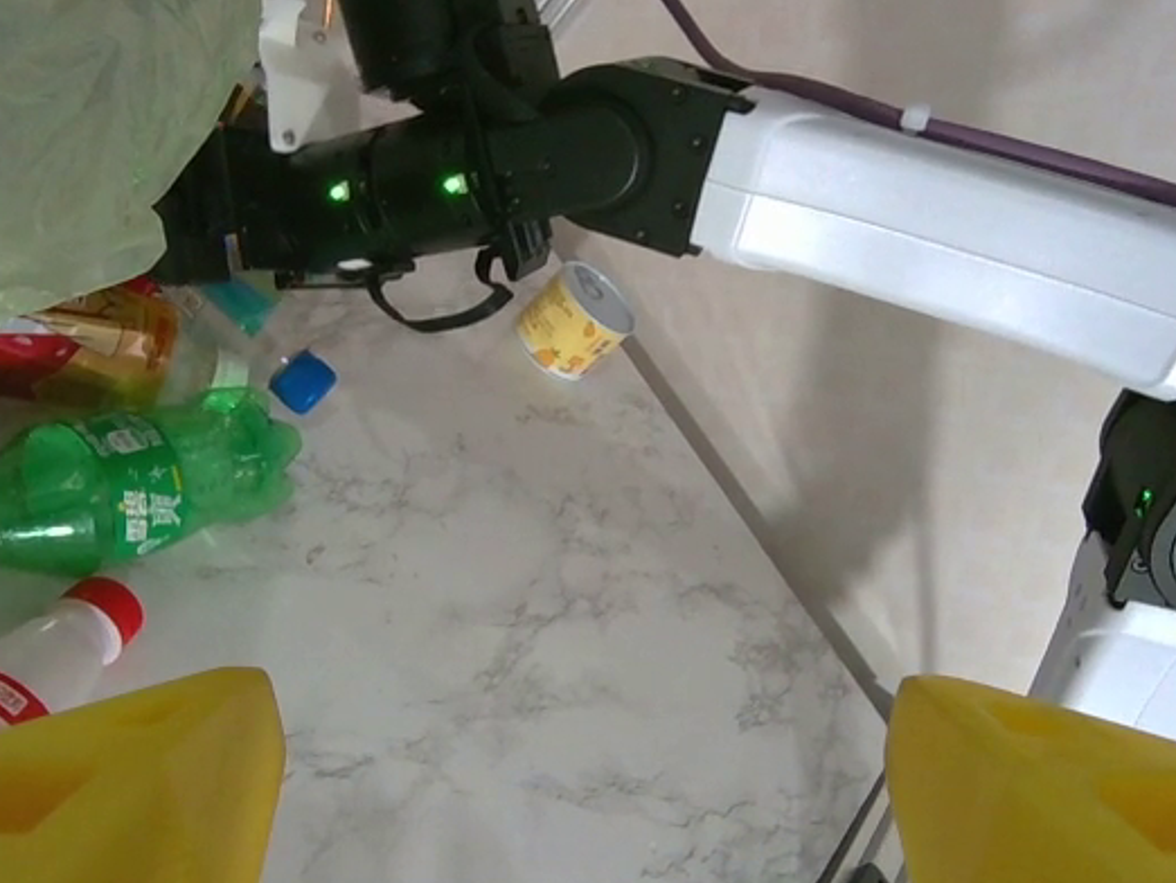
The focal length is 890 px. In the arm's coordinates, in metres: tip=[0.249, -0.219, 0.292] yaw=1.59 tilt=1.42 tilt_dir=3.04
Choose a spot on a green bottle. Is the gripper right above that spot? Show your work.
Green bottle: at (107, 480)
Where the gripper would land: below the image
Gap right in the image ≈ -0.053 m
Gap up in the image ≈ 0.182 m
Image right, in the arm's axes = (cos(yaw), sin(yaw)) = (cos(1.59), sin(1.59)) = (-0.019, 1.000)
Image up, in the arm's axes = (-sin(yaw), cos(yaw)) = (-1.000, -0.019)
Move = gap right * image right + gap up * image up = -0.053 * (-0.019, 1.000) + 0.182 * (-1.000, -0.019) = (-0.181, -0.056) m
Goal = tip + move = (0.249, -0.219) + (-0.181, -0.056) = (0.068, -0.275) m
Distance to move = sqrt((-0.181)^2 + (-0.056)^2) = 0.189 m
Lined up (within 0.02 m)? 0.189 >= 0.02, so no
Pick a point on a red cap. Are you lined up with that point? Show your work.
Red cap: at (111, 607)
Where the gripper would land: below the image
Gap right in the image ≈ -0.028 m
Gap up in the image ≈ 0.154 m
Image right, in the arm's axes = (cos(yaw), sin(yaw)) = (cos(1.59), sin(1.59)) = (-0.019, 1.000)
Image up, in the arm's axes = (-sin(yaw), cos(yaw)) = (-1.000, -0.019)
Move = gap right * image right + gap up * image up = -0.028 * (-0.019, 1.000) + 0.154 * (-1.000, -0.019) = (-0.153, -0.031) m
Goal = tip + move = (0.249, -0.219) + (-0.153, -0.031) = (0.096, -0.250) m
Distance to move = sqrt((-0.153)^2 + (-0.031)^2) = 0.156 m
Lined up (within 0.02 m)? 0.156 >= 0.02, so no
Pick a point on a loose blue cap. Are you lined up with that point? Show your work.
Loose blue cap: at (305, 381)
Where the gripper would land: below the image
Gap right in the image ≈ 0.005 m
Gap up in the image ≈ 0.315 m
Image right, in the arm's axes = (cos(yaw), sin(yaw)) = (cos(1.59), sin(1.59)) = (-0.019, 1.000)
Image up, in the arm's axes = (-sin(yaw), cos(yaw)) = (-1.000, -0.019)
Move = gap right * image right + gap up * image up = 0.005 * (-0.019, 1.000) + 0.315 * (-1.000, -0.019) = (-0.315, -0.001) m
Goal = tip + move = (0.249, -0.219) + (-0.315, -0.001) = (-0.066, -0.220) m
Distance to move = sqrt((-0.315)^2 + (-0.001)^2) = 0.315 m
Lined up (within 0.02 m)? 0.315 >= 0.02, so no
